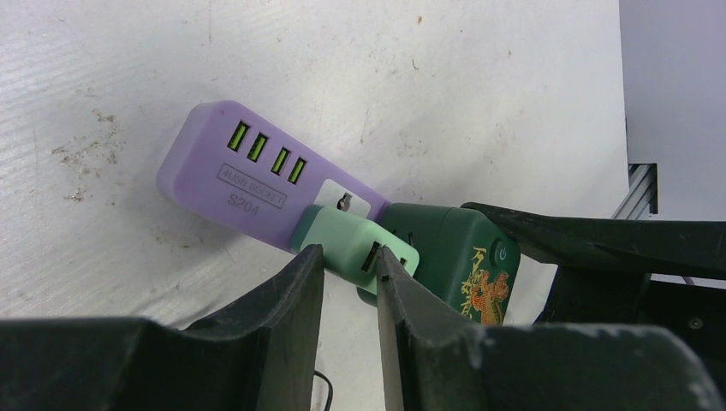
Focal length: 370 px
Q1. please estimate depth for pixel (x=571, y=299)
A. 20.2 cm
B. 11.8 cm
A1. A

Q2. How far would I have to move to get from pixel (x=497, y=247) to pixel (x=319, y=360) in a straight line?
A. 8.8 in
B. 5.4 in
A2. B

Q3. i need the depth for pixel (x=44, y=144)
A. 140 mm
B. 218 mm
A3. A

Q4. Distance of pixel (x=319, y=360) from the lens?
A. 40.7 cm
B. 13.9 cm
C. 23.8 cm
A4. C

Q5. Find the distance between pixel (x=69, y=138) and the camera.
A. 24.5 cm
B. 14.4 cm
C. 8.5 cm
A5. B

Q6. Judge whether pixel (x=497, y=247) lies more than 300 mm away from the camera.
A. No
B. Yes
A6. A

